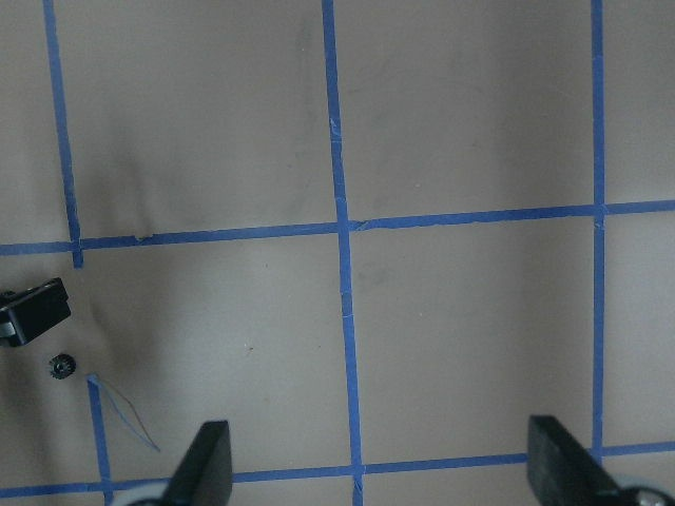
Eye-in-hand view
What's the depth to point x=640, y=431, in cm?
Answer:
48.2 cm
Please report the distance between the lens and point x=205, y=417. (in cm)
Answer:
47.3 cm
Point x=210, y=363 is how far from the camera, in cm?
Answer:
46.7 cm
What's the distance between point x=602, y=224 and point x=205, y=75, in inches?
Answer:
15.2 in
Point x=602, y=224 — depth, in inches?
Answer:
18.0 in
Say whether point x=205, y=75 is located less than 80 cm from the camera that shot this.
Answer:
yep
